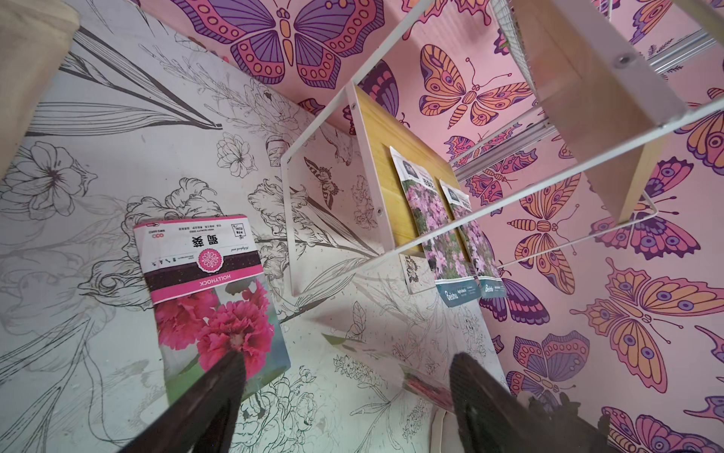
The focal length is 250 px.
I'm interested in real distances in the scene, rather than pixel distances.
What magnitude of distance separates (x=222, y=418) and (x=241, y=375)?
0.044ft

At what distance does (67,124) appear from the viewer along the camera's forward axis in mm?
223

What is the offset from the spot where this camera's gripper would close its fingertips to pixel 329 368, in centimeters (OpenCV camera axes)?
(-2.7, 11.9, 22.0)

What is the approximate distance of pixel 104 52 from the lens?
27.0 centimetres

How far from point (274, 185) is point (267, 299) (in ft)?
0.508

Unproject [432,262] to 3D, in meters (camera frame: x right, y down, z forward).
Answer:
(0.079, 0.036, 0.244)

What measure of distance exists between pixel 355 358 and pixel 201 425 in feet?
1.017

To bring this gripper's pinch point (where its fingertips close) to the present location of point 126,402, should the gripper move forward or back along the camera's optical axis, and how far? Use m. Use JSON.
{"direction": "forward", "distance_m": 0.089}

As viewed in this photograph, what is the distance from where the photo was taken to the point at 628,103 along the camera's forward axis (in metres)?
0.137

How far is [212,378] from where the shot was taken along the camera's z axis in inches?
3.10

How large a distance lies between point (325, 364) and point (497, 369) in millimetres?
623

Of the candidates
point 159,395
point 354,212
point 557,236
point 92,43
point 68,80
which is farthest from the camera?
point 557,236

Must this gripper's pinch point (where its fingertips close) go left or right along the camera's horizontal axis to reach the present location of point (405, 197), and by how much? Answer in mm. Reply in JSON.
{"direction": "right", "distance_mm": 60}

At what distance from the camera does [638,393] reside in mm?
572

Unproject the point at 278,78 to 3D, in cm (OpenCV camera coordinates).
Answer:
(-13.4, -25.0, 47.1)

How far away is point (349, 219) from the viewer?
46.8cm

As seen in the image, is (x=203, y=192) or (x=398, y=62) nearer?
(x=203, y=192)

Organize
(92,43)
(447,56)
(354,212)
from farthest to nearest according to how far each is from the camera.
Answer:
1. (447,56)
2. (354,212)
3. (92,43)

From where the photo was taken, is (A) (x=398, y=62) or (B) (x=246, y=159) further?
(A) (x=398, y=62)

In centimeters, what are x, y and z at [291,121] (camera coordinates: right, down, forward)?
(-10.6, -17.0, 45.8)

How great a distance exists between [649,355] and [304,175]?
33.18 inches

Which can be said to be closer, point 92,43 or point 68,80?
point 68,80

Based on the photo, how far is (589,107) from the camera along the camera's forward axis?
19.5 centimetres

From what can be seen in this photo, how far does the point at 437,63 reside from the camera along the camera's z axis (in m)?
0.527

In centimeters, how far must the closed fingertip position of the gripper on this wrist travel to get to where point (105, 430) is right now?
20.1

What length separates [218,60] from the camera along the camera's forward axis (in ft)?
1.263

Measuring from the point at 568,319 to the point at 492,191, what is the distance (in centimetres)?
40.4
